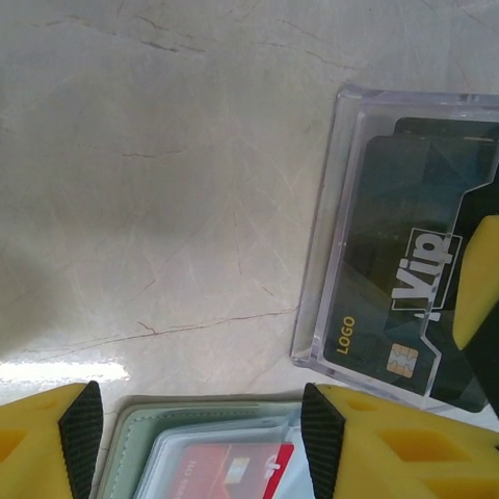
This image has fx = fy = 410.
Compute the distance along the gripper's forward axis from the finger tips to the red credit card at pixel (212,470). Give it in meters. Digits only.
0.027
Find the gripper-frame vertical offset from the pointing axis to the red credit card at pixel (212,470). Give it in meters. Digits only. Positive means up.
-0.060
